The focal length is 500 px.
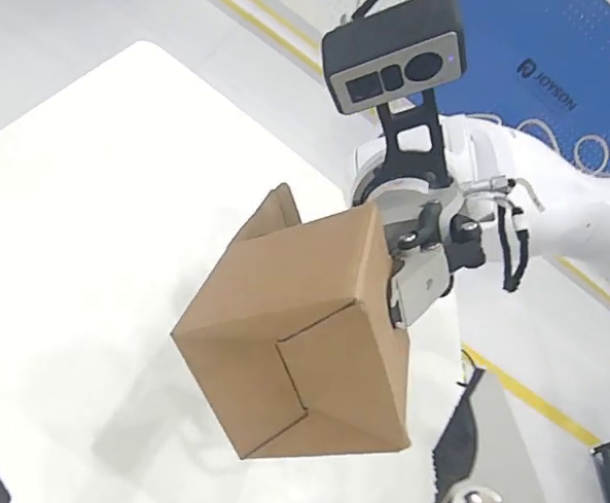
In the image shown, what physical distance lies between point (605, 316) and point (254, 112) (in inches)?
94.84

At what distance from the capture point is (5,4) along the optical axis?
1.703 metres

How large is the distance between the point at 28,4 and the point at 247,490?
203.5 centimetres

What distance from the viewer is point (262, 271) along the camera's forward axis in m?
0.215

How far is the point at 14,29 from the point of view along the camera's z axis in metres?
1.639

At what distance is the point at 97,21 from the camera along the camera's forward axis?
6.567ft

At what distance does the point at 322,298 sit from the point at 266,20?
3.114 m

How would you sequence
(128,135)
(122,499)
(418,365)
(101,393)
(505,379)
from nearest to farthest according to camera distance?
(122,499), (101,393), (128,135), (418,365), (505,379)

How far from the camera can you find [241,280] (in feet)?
0.708

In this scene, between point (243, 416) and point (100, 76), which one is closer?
point (243, 416)

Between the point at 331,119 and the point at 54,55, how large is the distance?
147.8 cm

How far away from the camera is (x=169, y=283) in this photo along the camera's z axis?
43.5cm

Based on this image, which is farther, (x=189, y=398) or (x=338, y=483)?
(x=338, y=483)

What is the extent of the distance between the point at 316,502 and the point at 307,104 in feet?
8.256

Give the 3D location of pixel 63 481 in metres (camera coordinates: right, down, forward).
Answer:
(-0.145, 0.137, 0.261)

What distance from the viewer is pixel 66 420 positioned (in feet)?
0.948

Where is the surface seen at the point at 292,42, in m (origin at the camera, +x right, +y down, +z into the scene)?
(-0.081, -1.158, 3.026)

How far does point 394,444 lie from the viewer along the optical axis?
0.673ft

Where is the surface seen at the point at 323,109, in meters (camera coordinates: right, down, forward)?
(0.087, -0.734, 2.814)

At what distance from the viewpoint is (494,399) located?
0.112m

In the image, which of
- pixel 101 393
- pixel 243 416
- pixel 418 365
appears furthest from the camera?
pixel 418 365

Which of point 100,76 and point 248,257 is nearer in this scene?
point 248,257

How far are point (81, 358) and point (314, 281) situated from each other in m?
0.221
